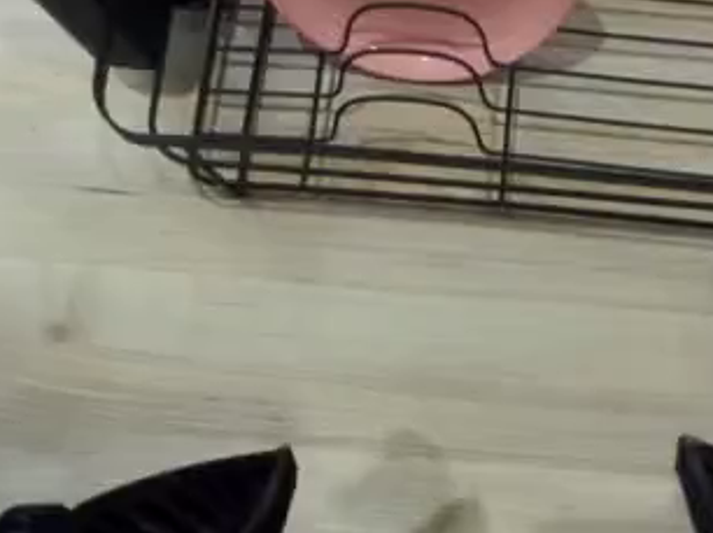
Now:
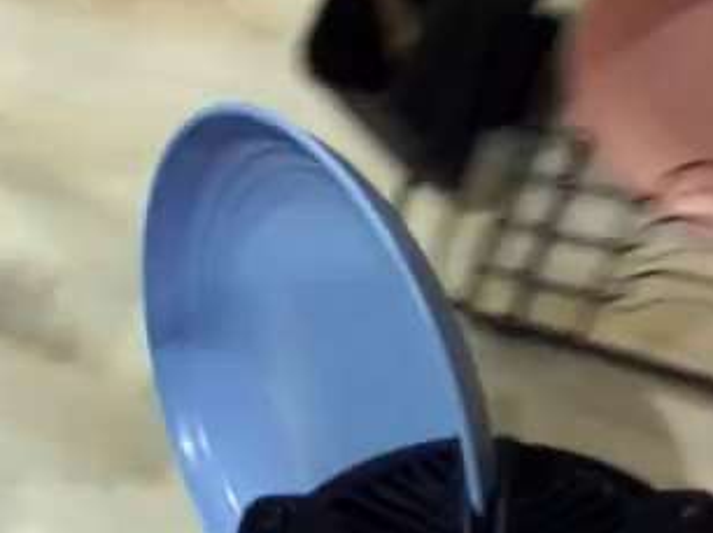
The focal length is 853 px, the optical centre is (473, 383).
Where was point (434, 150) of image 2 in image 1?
[118, 20]
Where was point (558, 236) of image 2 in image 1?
[263, 100]
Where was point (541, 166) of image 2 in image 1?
[235, 41]
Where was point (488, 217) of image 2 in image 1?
[194, 96]
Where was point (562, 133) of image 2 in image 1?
[246, 7]
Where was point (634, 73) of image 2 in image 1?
out of view
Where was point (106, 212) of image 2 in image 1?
out of view
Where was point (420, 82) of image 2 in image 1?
out of view
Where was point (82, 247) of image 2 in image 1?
out of view
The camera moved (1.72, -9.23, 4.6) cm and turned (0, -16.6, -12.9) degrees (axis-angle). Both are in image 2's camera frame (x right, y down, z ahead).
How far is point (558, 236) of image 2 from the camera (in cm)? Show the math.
Same point in image 1: (263, 100)
Lens distortion: small
Corrected for the turn = (263, 100) rotated by (0, 16.6, 12.9) degrees = (579, 93)
Shift in y = 93 - 236 = -143 px
Pixels from centre = 93 - 383 = -290 px
Depth = (focal length * move down - pixels from centre * move ahead) / shift = (853 * (-9.23) - (-290) * 4.6) / (-143) = (-7873.19 - (-1334)) / (-143) = -6539.19 / (-143) = 45.7 cm
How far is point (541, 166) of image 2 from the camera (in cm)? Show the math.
Same point in image 1: (235, 41)
Lens distortion: small
Corrected for the turn = (235, 41) rotated by (0, 16.6, 12.9) degrees = (565, 33)
Shift in y = 33 - 166 = -133 px
Pixels from centre = 33 - 383 = -350 px
Depth = (focal length * move down - pixels from centre * move ahead) / shift = (853 * (-9.23) - (-350) * 4.6) / (-133) = (-7873.19 - (-1610)) / (-133) = -6263.19 / (-133) = 47.1 cm
